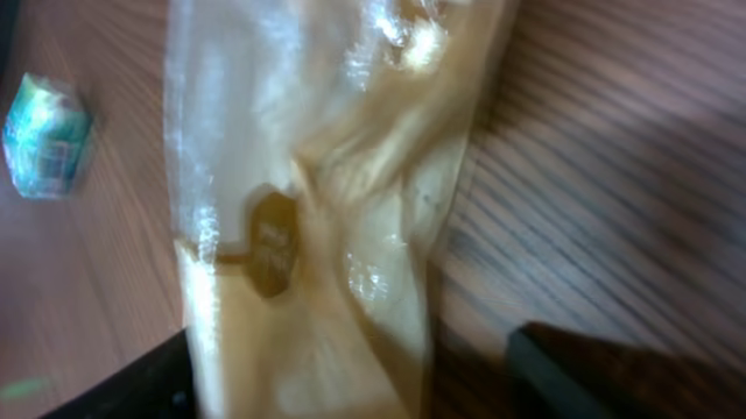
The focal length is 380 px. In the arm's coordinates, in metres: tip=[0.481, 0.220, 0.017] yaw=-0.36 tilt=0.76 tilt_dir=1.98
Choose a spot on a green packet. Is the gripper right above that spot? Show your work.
Green packet: pixel (48, 122)
Where the gripper would land: (387, 339)
Gap right in the image: about -0.261 m
Gap up in the image: about 0.104 m
Image right, in the arm's axes = (cos(yaw), sin(yaw)) = (cos(-0.36), sin(-0.36)) = (0.936, -0.352)
Image up, in the arm's axes = (-sin(yaw), cos(yaw)) = (0.352, 0.936)
Move = gap right * image right + gap up * image up = -0.261 * (0.936, -0.352) + 0.104 * (0.352, 0.936) = (-0.208, 0.189) m
Target = tip + move = (0.481, 0.220) + (-0.208, 0.189) = (0.273, 0.409) m
Length of the move = sqrt((-0.208)^2 + 0.189^2) = 0.281 m
Lined up (within 0.02 m)? 0.281 >= 0.02, so no
